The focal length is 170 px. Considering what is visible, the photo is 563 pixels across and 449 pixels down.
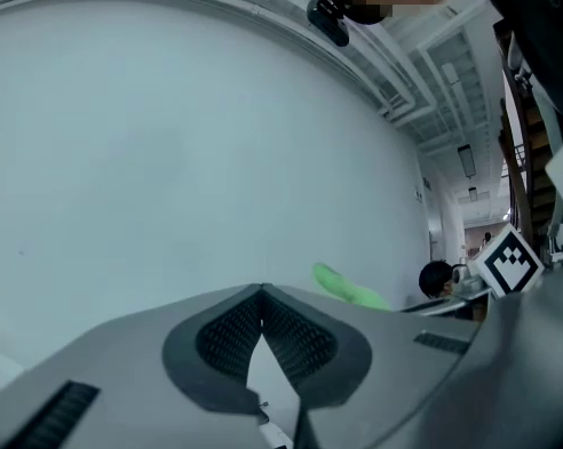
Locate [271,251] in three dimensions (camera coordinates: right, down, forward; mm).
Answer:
(-35, 103, 642)

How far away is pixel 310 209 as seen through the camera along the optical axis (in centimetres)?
77.0

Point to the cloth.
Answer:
(351, 289)

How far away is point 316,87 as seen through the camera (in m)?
0.962

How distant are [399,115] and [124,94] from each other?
2324 millimetres

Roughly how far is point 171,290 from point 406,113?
2405 mm

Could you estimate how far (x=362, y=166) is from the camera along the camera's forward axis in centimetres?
107.0

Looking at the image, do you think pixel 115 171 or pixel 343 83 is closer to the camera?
pixel 115 171

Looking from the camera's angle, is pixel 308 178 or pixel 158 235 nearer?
pixel 158 235

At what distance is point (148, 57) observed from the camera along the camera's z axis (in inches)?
16.09

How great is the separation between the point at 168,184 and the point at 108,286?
36.7cm

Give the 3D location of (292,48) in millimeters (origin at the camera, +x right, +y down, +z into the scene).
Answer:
(136, -1322, 925)

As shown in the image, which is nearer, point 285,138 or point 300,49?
point 285,138

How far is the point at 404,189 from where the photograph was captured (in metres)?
1.435

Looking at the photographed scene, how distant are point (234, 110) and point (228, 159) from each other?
0.251 m

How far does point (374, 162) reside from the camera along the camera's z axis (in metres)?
1.178

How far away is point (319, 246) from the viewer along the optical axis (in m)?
0.775

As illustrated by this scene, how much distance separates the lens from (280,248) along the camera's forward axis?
666 mm
